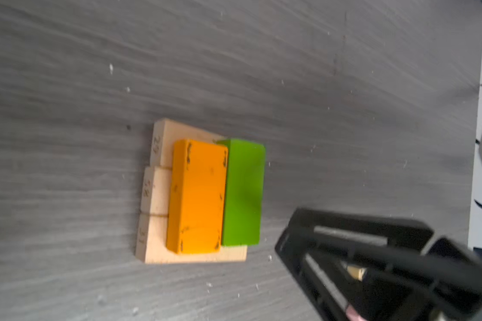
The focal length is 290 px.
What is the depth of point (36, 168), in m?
0.136
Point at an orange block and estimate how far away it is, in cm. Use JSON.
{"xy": [199, 159], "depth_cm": 15.6}
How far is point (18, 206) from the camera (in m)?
0.133
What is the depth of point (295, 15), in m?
0.239
